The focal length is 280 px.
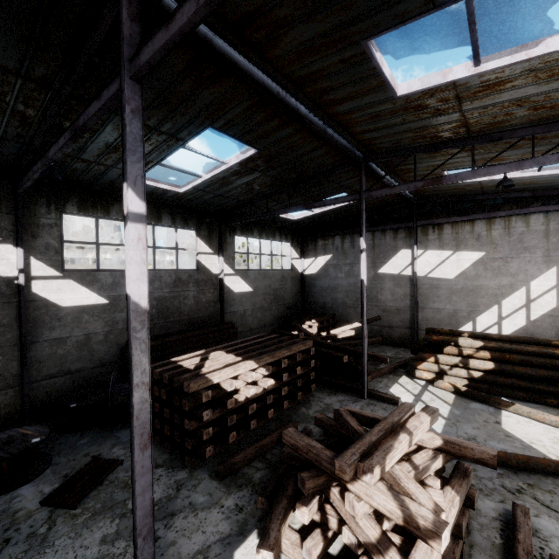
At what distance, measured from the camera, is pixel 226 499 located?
225 inches

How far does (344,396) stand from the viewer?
1040 centimetres

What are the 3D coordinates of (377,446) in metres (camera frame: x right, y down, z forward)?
(1.52, 2.59, 4.32)

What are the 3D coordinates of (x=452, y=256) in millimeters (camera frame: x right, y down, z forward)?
(9335, -1253, 15125)

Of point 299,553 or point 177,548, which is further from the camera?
point 177,548

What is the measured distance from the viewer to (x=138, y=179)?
151 inches

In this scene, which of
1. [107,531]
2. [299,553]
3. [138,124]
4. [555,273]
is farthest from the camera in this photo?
[555,273]

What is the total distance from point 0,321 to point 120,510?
6960mm

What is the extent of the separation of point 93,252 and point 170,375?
51353 mm

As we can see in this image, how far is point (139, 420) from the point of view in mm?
3840

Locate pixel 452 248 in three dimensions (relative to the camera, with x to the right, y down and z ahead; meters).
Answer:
(9.33, -1.68, 15.11)

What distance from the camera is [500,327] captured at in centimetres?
1392

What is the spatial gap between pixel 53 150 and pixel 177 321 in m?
8.55

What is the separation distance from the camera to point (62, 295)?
9.70 metres

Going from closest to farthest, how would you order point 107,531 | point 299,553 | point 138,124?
point 138,124 < point 299,553 < point 107,531

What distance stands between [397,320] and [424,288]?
2.42 metres

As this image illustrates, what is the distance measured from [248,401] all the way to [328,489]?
4.04m

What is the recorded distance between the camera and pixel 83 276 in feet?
33.4

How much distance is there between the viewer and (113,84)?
407cm

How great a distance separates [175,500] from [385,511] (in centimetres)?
436

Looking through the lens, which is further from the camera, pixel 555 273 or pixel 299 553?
pixel 555 273

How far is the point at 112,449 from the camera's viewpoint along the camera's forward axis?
7438mm

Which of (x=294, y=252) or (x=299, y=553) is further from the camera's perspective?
(x=294, y=252)
